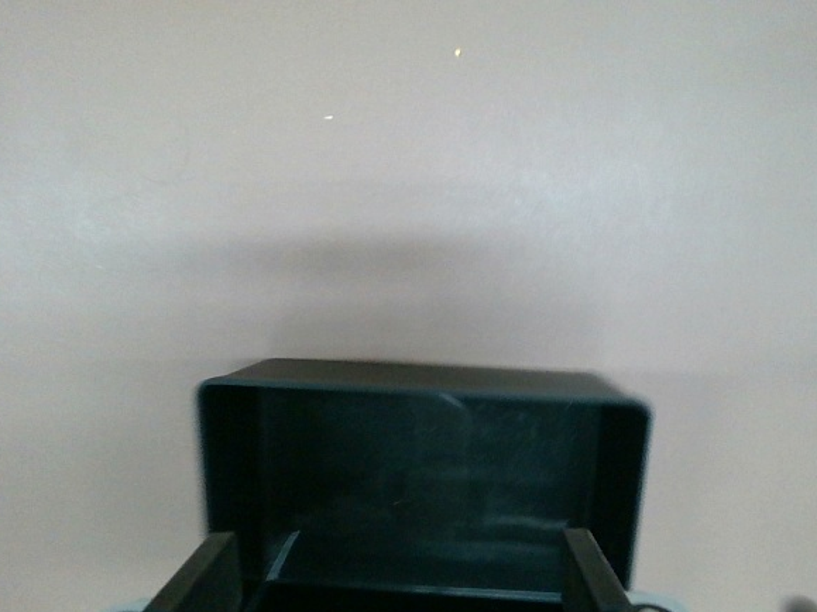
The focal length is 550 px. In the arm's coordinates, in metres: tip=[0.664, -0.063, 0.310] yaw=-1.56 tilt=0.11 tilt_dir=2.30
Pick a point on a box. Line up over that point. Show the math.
Box: pixel (400, 499)
Where the gripper would land: (449, 341)
Offset right in the picture ≈ -0.045 m
Offset up in the picture ≈ -0.140 m
Picture right, in the arm's axes = (cos(yaw), sin(yaw)) = (cos(-1.56), sin(-1.56)) = (0.011, -1.000)
Picture up, in the arm's axes = (-sin(yaw), cos(yaw)) = (1.000, 0.011)
Move = offset right × picture right + offset up × picture up = -0.045 × (0.011, -1.000) + (-0.140) × (1.000, 0.011) = (-0.140, 0.043) m
Target = tip + move = (0.664, -0.063) + (-0.140, 0.043) = (0.524, -0.020) m
Distance to move = √((-0.140)² + 0.043²) = 0.146 m
Lined up to begin with (within 0.02 m)? 0.146 ≥ 0.02, so no
